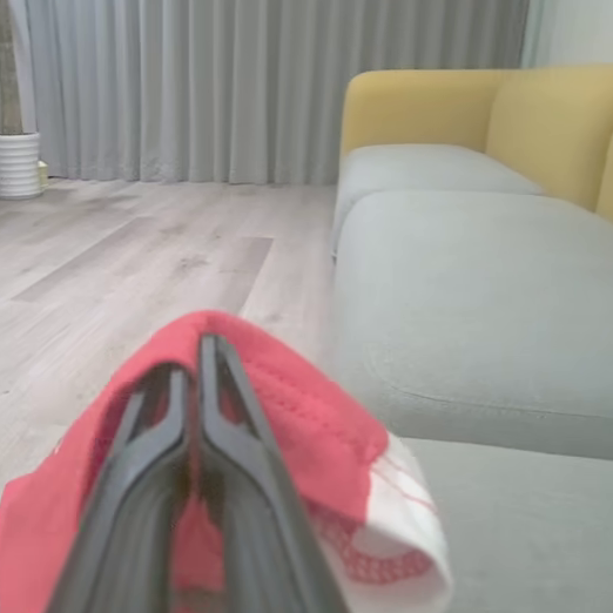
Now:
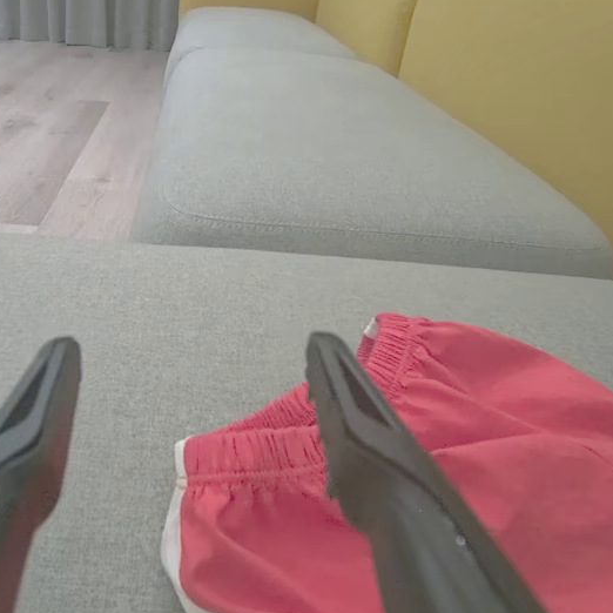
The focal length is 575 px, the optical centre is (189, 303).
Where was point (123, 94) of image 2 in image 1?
[286, 230]
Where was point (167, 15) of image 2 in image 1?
[326, 152]
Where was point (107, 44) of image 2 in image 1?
[268, 181]
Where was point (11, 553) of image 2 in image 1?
on the gripper
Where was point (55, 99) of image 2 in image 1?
[224, 236]
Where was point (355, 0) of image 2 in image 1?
[533, 132]
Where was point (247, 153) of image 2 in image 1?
[459, 320]
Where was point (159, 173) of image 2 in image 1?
[362, 339]
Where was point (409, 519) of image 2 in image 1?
on the gripper
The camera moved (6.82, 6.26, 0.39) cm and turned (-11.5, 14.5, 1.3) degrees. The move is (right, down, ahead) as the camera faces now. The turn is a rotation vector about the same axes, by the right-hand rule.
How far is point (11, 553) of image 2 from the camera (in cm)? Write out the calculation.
In image 1: it moves with the camera, so can't triangulate
Depth ≈ 7.4 cm
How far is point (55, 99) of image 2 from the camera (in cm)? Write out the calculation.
In image 1: (224, 236)
Lens distortion: small
Corrected for the turn = (224, 236) rotated by (11.5, -14.5, -1.3) degrees = (72, 112)
Shift in x = 72 − 55 = 17 px
Pixels from centre = 72 − 189 = -117 px
Depth = (focal length × move right − pixels from centre × move ahead) ÷ shift = (575 × 6.82 − (-117) × 0.39) ÷ 17 = (3921.5 − (-45.63)) ÷ 17 = 3967.13 ÷ 17 = 233.4 cm
